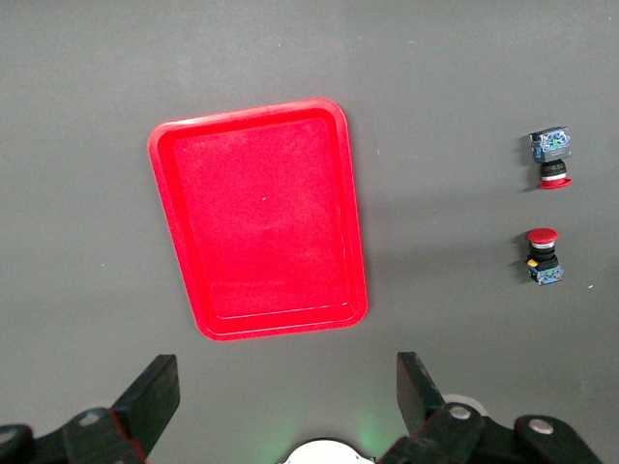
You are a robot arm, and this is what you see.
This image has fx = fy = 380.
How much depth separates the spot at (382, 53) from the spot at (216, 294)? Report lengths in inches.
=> 4.4 inches
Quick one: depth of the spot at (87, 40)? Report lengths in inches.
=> 18.9 inches
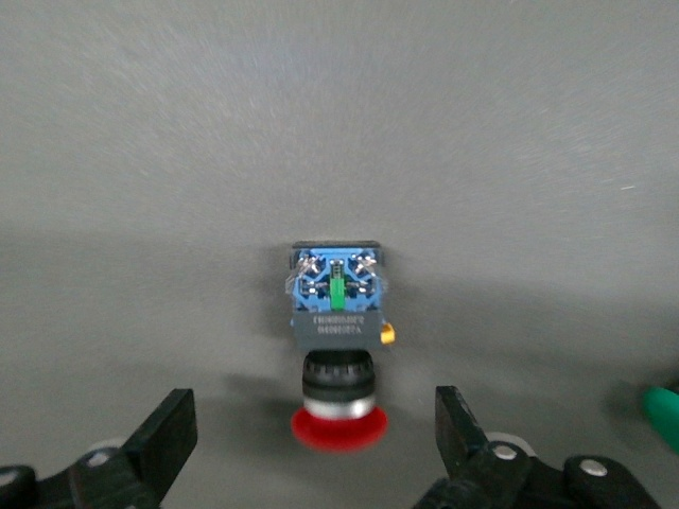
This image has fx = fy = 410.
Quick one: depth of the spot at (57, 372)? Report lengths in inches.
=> 7.3 inches
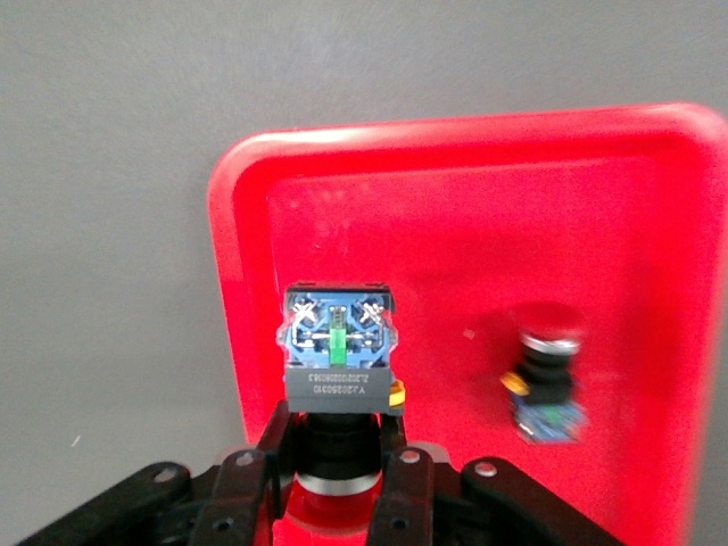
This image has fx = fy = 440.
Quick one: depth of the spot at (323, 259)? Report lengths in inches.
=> 10.1 inches
